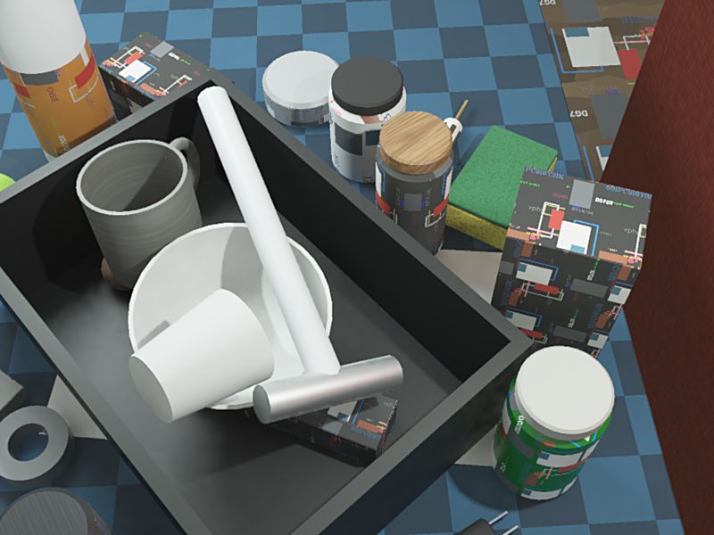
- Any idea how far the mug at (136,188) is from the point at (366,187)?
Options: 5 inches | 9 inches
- 9 inches
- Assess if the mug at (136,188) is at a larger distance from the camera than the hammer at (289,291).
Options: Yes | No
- Yes
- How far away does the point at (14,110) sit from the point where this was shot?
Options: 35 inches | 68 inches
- 35 inches
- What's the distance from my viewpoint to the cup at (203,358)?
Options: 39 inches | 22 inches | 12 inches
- 22 inches
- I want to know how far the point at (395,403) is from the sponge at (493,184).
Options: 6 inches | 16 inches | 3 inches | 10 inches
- 10 inches
